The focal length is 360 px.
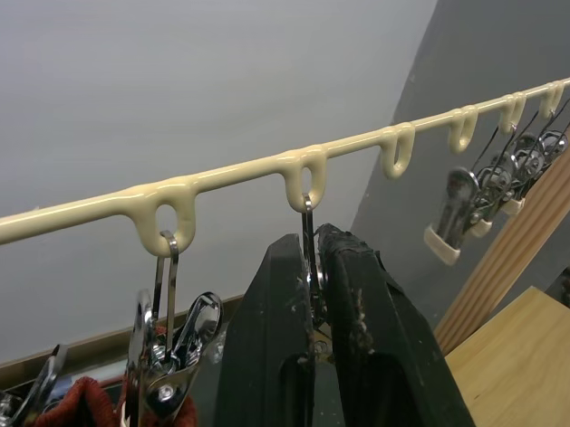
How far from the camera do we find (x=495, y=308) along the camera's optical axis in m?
0.457

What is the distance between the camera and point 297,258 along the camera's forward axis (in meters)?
0.080

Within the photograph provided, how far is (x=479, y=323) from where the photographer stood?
45.9cm

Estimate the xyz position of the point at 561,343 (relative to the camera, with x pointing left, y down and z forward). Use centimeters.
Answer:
(-32.9, 15.5, 42.1)

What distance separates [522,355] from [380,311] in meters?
0.435

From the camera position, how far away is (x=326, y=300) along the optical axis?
83mm

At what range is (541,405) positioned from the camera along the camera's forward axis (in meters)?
0.344

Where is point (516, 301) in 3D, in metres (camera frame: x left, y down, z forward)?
(-0.309, 0.118, 0.471)

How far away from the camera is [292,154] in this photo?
0.099m

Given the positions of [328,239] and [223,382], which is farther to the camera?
[328,239]

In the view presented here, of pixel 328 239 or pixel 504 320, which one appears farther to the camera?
pixel 504 320

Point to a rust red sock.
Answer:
(82,403)

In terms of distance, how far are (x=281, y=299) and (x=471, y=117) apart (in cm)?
11.3

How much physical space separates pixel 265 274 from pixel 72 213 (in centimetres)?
4.3

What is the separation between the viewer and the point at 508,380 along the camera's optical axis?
36.2 centimetres

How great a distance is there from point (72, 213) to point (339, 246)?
0.195ft

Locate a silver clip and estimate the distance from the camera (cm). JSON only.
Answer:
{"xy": [308, 223], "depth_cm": 10.5}

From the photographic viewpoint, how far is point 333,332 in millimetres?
76

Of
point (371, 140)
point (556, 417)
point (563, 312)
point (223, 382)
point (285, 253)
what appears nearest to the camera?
point (223, 382)
